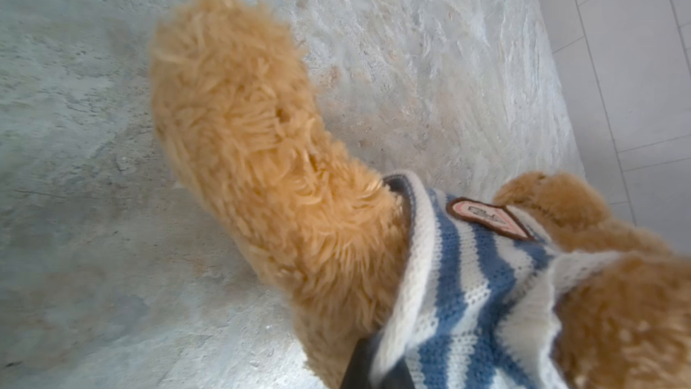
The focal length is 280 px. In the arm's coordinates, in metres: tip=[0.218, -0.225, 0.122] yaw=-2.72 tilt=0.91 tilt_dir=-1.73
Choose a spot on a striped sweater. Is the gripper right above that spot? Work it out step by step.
Striped sweater: pixel (473, 325)
Going straight down, the gripper lands at: (271, 312)
Gap right in the image ≈ 0.023 m
Gap up in the image ≈ 0.008 m, ignoring height (the point only appears below the landing spot because of the viewpoint)
Image right, in the arm's axes = (cos(yaw), sin(yaw)) = (cos(-2.72), sin(-2.72)) = (-0.912, -0.409)
Image up, in the arm's axes = (-sin(yaw), cos(yaw)) = (0.409, -0.912)
Move = gap right × image right + gap up × image up = 0.023 × (-0.912, -0.409) + 0.008 × (0.409, -0.912) = (-0.018, -0.017) m
New position = tip + move = (0.218, -0.225) + (-0.018, -0.017) = (0.200, -0.242) m
Length of the move = √((-0.018)² + (-0.017)²) = 0.025 m
Lined up (within 0.02 m)? 0.025 ≥ 0.02, so no
